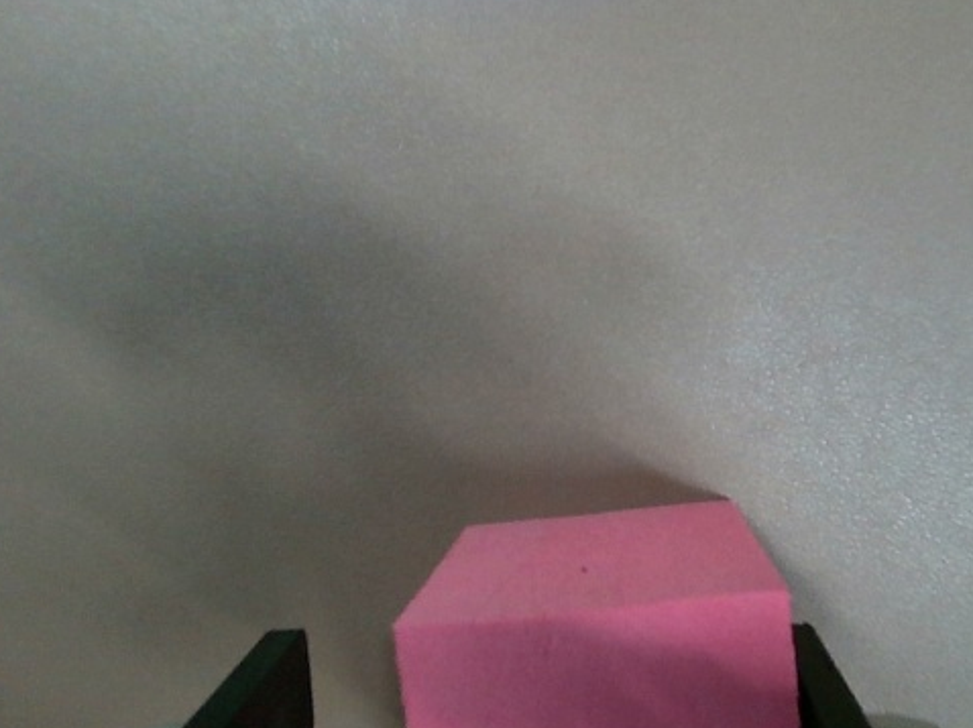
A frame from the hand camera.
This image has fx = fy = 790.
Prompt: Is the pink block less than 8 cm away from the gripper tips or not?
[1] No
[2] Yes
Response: [2]

